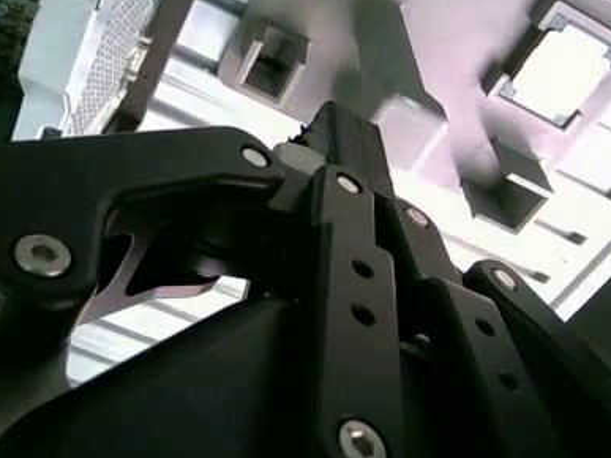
Q1. Compare the spot at pixel [386, 264] with the spot at pixel [558, 90]: which one is closer to the camera?
A) the spot at pixel [558, 90]
B) the spot at pixel [386, 264]
A1. B)

Q2. What's the distance between the spot at pixel [76, 262] and the spot at pixel [356, 322]?
A) 37 millimeters
B) 90 millimeters
C) 57 millimeters
A2. A)

Q3. how far away is the spot at pixel [76, 262] from the camera in this shot
A) 76 millimeters
B) 346 millimeters
C) 162 millimeters
D) 36 millimeters
A3. A)

Q4. The spot at pixel [356, 322] vs the spot at pixel [291, 198], which is nearer the lens?
A) the spot at pixel [291, 198]
B) the spot at pixel [356, 322]
A4. B)

